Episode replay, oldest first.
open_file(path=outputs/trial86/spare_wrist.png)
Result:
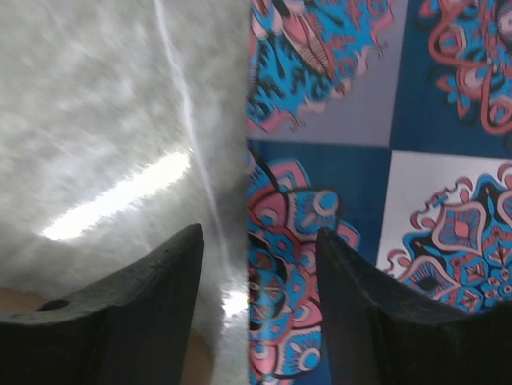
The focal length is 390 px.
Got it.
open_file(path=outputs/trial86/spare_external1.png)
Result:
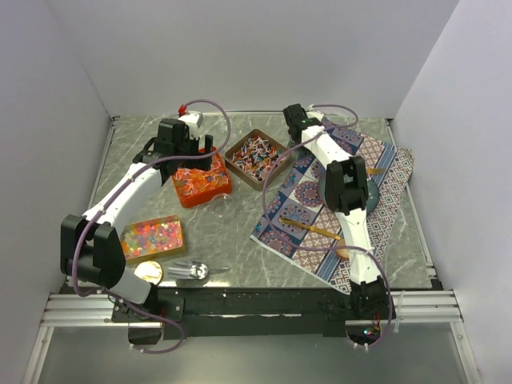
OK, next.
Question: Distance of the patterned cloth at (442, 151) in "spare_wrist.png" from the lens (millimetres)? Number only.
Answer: 151

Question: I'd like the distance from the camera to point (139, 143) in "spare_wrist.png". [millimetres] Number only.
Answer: 154

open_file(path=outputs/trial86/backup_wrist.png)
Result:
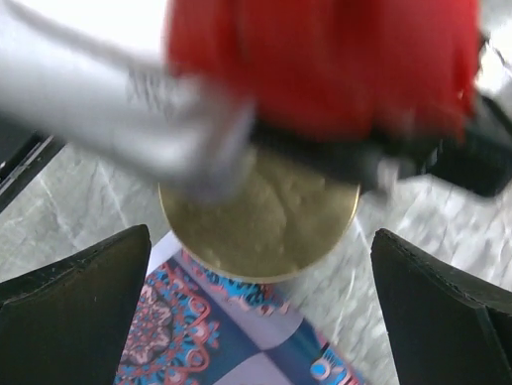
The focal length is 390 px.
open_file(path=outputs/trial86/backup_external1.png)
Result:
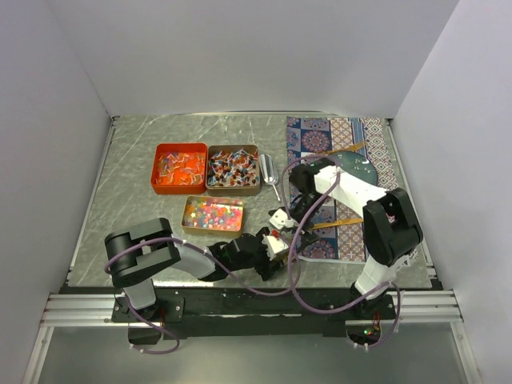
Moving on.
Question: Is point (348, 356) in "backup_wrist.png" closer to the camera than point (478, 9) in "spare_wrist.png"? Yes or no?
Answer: no

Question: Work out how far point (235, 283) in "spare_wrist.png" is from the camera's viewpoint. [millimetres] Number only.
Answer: 167

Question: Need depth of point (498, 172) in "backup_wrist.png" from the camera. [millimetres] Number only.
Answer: 92

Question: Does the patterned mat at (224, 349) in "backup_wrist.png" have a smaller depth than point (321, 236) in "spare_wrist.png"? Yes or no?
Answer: no

